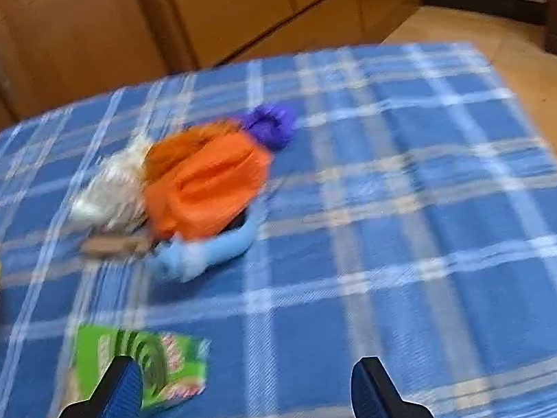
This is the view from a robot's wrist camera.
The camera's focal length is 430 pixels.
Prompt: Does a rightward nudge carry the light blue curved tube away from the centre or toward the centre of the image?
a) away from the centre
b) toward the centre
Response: b

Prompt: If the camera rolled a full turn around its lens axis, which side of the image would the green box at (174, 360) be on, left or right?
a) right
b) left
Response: b

